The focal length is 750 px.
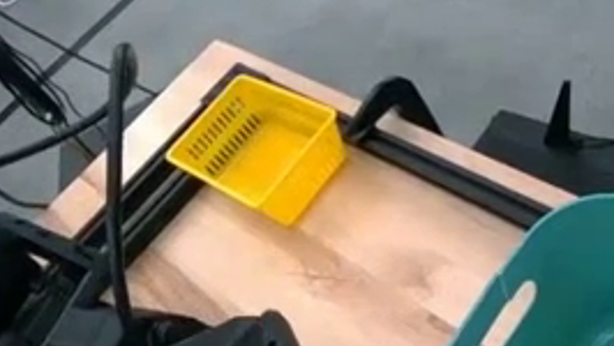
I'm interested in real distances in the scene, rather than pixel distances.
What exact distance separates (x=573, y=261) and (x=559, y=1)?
1750 millimetres

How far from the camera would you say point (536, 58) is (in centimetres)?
192.8

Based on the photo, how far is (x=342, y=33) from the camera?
2391 millimetres

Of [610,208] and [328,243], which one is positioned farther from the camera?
[328,243]

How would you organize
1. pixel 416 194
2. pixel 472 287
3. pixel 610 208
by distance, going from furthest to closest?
pixel 416 194, pixel 472 287, pixel 610 208

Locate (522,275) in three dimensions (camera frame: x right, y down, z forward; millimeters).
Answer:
(128, 61, 430)

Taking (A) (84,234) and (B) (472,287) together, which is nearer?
(B) (472,287)

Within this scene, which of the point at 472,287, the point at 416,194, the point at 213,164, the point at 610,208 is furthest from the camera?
the point at 213,164

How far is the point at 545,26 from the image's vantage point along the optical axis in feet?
6.520

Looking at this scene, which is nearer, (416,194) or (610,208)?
(610,208)

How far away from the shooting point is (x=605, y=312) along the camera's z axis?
47.3 centimetres

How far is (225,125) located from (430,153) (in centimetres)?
22.7

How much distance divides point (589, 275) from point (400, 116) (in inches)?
12.02

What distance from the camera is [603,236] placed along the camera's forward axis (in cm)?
43.2

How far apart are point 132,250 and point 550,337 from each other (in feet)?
1.514

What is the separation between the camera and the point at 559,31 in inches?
76.78

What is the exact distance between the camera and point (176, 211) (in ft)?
2.638

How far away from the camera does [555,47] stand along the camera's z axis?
6.299 ft

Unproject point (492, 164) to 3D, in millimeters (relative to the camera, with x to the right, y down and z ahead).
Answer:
(159, -7, 626)

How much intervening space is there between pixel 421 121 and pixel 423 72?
55.63 inches

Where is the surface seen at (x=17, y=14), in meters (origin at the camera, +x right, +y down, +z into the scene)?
(-1.191, -0.662, 3.542)

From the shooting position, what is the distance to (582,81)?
1801mm

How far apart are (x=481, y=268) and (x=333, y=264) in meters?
0.138
